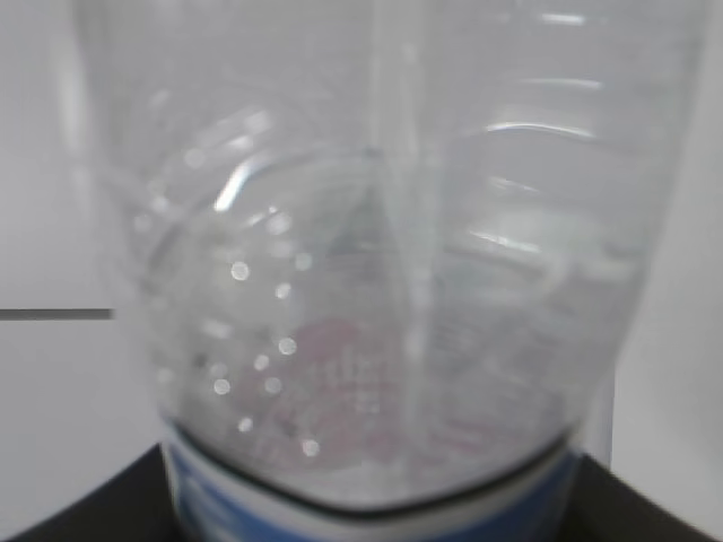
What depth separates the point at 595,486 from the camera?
7.9 centimetres

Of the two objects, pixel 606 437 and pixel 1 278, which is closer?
pixel 1 278

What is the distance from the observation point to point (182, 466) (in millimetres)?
81

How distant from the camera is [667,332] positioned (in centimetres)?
33.4

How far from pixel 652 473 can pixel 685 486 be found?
3.4 cm

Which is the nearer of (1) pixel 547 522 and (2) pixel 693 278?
(1) pixel 547 522

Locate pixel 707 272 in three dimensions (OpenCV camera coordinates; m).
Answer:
(0.183, 0.011, 0.297)

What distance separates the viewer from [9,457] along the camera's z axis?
0.337 m

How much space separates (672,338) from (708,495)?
0.085 m

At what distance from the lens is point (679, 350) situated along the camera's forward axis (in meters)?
0.322

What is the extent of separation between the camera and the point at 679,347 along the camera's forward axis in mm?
322

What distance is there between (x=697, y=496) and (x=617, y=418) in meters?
0.090

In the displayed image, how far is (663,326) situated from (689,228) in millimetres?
63

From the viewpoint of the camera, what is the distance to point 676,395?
1.070ft

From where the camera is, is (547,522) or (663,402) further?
(663,402)

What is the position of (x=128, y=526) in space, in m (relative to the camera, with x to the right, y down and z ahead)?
(-0.028, 0.033, 0.067)

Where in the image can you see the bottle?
(384, 259)

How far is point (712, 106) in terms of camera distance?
29.2 centimetres
